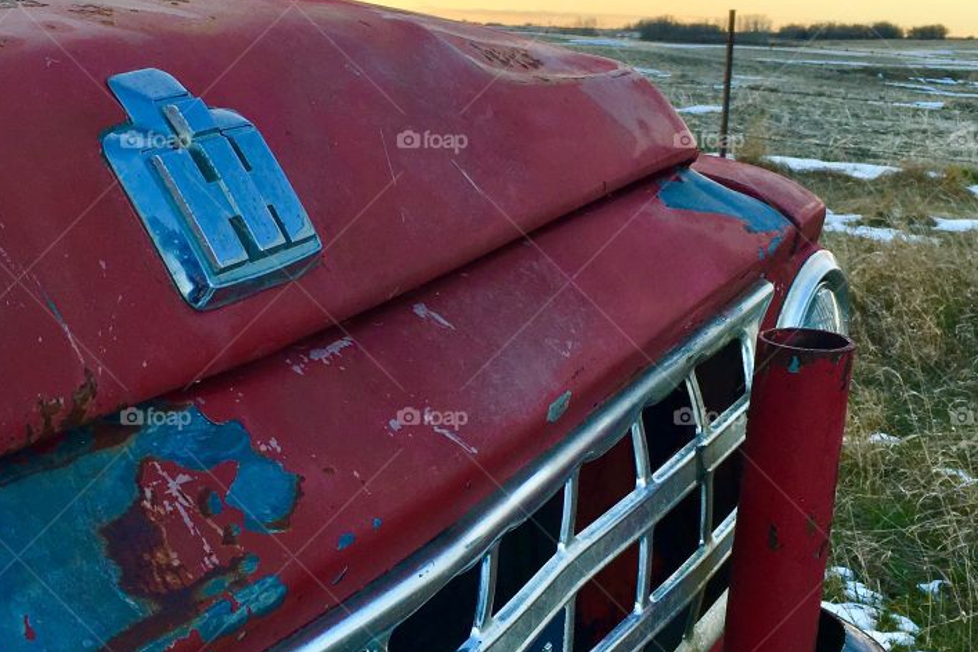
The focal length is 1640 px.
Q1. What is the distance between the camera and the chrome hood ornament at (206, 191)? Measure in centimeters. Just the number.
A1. 80.2

